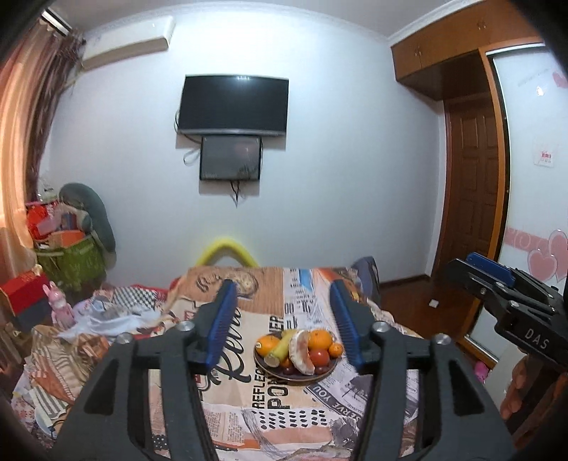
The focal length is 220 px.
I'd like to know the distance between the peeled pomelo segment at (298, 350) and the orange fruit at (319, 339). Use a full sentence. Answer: The vector from the peeled pomelo segment at (298, 350) to the orange fruit at (319, 339) has a length of 8 cm.
